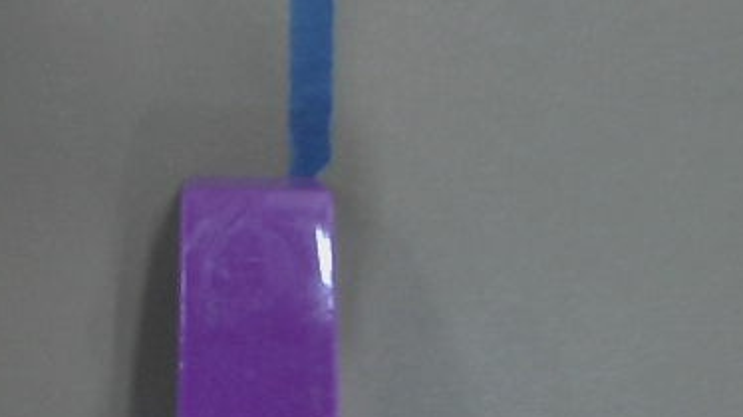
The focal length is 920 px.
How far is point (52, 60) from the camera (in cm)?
20.5
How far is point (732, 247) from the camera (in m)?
0.219
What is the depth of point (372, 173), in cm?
21.2
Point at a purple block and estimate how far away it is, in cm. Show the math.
Pixel: (255, 304)
Edges: (179, 384), (334, 384)
Apparent size = 334 - 179 = 155 px
True size ≈ 3.0 cm
Distance = focal length · true size / apparent size = 920 · 3.0 / 155 = 17.8 cm
